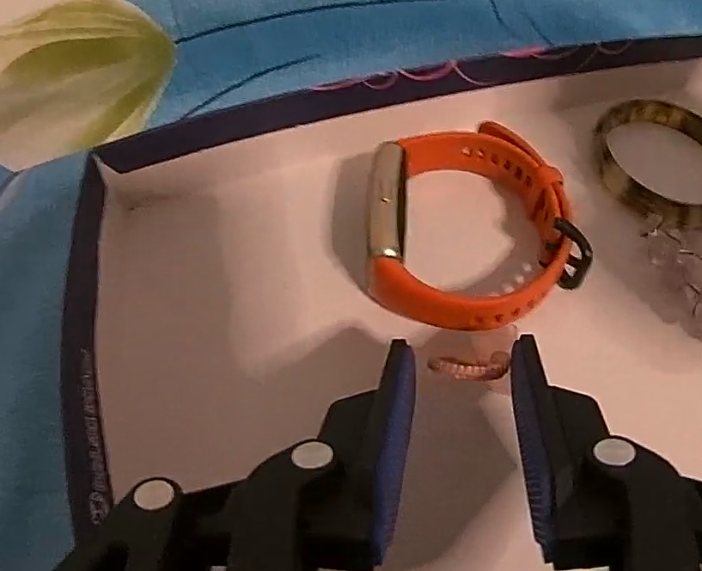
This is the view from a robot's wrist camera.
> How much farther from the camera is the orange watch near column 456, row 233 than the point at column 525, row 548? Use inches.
Around 1.9 inches, I think.
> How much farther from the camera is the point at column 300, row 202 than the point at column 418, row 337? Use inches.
Around 1.1 inches, I think.
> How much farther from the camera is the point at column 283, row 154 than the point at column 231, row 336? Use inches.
Around 1.0 inches, I think.
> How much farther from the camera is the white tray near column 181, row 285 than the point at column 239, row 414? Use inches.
Around 0.9 inches, I think.
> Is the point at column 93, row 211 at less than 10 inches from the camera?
Yep
